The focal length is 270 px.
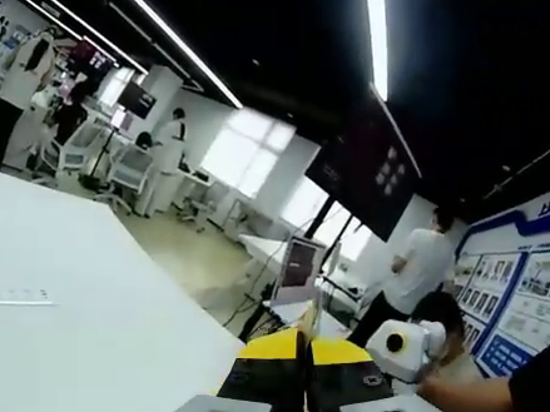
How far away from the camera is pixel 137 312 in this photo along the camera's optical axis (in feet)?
1.81

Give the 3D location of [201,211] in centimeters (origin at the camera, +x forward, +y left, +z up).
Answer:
(452.9, 129.7, -8.5)

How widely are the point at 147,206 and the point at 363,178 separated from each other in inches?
130.31

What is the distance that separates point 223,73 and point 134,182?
9.965ft

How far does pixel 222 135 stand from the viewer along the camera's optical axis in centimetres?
576.0

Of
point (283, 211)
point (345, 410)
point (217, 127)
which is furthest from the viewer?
point (217, 127)

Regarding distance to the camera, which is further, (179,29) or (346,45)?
(179,29)

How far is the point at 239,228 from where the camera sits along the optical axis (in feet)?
16.75

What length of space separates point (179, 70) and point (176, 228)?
3999mm

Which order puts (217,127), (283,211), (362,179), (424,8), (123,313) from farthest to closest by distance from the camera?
(217,127) → (283,211) → (424,8) → (362,179) → (123,313)

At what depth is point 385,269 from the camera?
4.16 meters

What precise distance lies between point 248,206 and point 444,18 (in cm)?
445.7

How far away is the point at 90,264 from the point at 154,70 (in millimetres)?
6471

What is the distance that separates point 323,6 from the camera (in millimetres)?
1986

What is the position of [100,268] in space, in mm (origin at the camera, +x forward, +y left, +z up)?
(608, 489, -169)

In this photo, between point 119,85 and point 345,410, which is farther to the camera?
point 119,85

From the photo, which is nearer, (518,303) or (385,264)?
(518,303)

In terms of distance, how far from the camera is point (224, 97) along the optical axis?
5724 millimetres

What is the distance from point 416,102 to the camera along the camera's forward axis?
2.43m

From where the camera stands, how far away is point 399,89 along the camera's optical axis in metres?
2.44

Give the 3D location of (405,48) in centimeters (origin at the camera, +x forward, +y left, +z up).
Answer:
(183.9, -111.2, 141.4)

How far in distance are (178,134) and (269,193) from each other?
235.1 centimetres

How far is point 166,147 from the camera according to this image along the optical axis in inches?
125.44
